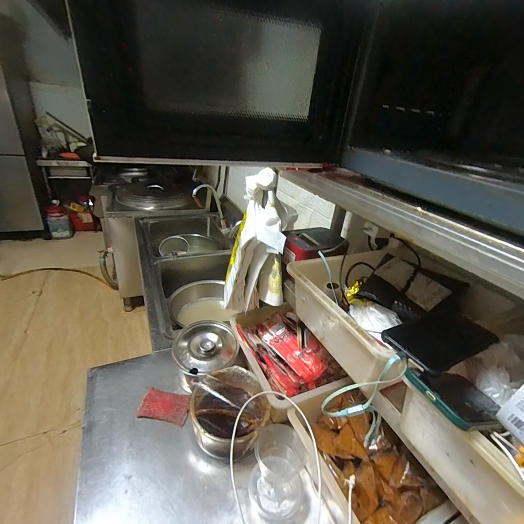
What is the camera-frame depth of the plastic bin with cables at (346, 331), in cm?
57.1
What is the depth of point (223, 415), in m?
0.595
